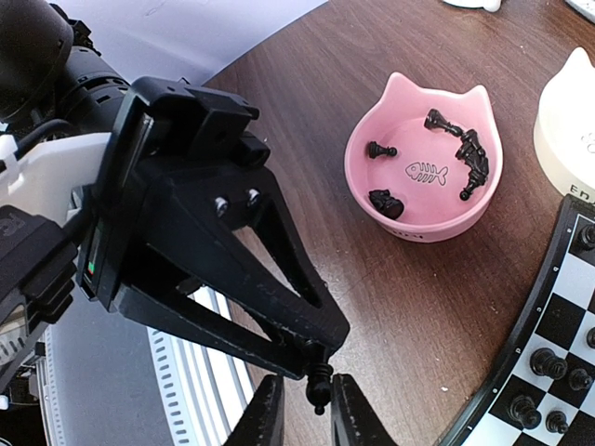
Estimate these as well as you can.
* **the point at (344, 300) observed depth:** 10.0 inches
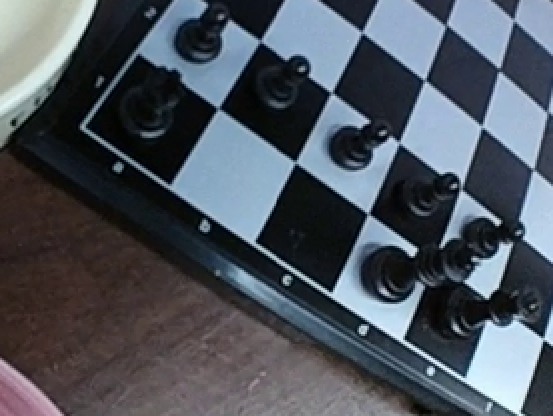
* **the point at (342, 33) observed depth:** 9.6 inches
